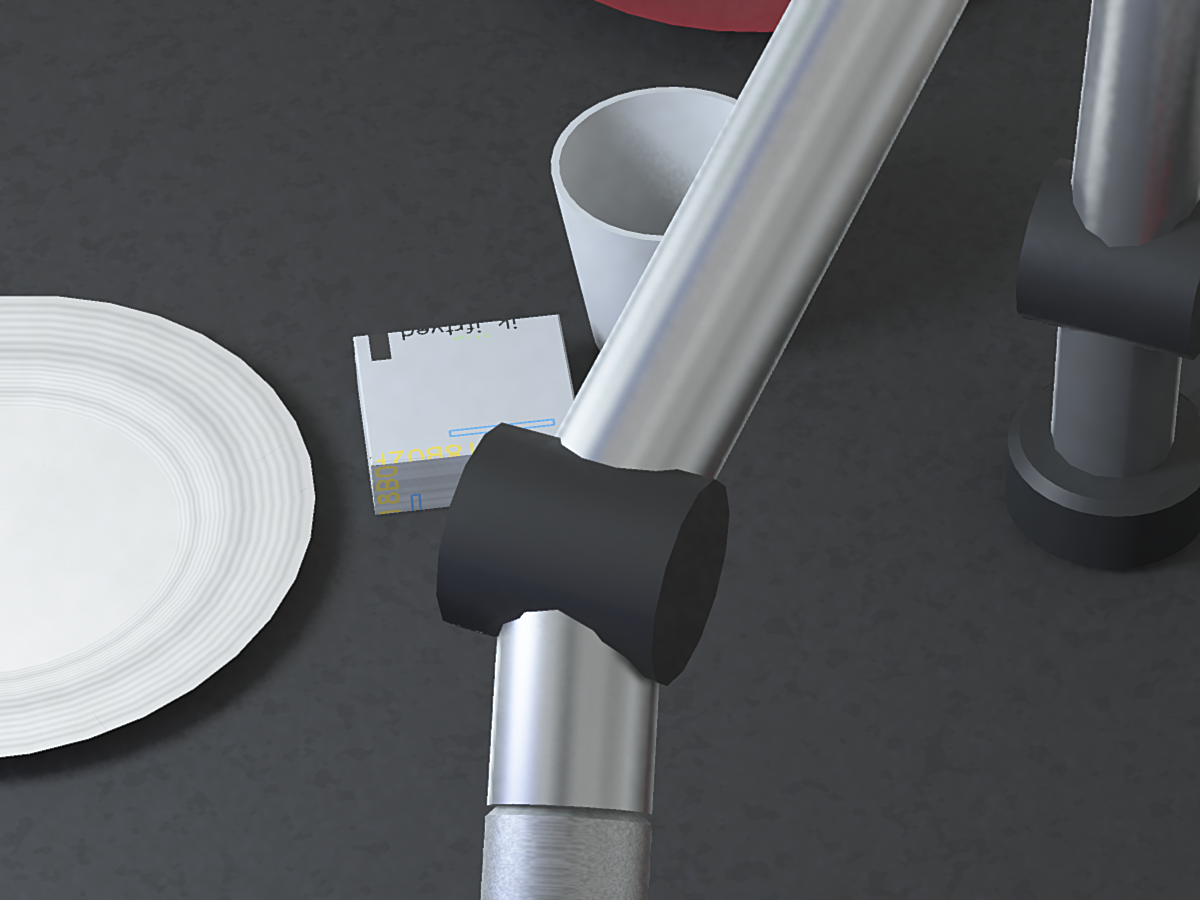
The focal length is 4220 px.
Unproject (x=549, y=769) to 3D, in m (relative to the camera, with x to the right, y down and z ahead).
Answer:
(-0.013, 0.085, 1.125)

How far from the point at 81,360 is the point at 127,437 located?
42 millimetres

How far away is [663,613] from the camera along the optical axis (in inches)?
44.35

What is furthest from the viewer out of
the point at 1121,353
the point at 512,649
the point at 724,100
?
the point at 724,100

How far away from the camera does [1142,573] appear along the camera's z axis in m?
1.545

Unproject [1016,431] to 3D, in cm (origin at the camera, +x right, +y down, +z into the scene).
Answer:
(15.3, -0.7, 155.2)

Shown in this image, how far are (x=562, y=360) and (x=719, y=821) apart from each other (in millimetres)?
216

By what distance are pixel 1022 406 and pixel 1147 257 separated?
0.403 ft

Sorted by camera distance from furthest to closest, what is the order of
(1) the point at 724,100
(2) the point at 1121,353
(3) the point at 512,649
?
1. (1) the point at 724,100
2. (2) the point at 1121,353
3. (3) the point at 512,649

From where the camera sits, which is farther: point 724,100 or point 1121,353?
point 724,100

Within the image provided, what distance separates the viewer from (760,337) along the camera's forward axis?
1160 millimetres

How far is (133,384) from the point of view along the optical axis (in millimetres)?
1617

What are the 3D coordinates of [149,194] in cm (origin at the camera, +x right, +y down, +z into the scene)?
(-18.3, -10.4, 171.3)

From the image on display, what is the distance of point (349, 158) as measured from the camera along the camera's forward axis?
1.726 meters

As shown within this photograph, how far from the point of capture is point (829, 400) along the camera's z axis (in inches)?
63.60

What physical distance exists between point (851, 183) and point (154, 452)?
48.9 centimetres

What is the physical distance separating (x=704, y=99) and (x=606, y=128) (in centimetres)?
3.9

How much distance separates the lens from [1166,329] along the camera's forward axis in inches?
57.60

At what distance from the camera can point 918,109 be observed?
1739mm

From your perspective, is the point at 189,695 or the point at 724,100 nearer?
the point at 189,695

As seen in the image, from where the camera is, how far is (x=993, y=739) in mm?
1489

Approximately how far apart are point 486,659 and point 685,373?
392mm
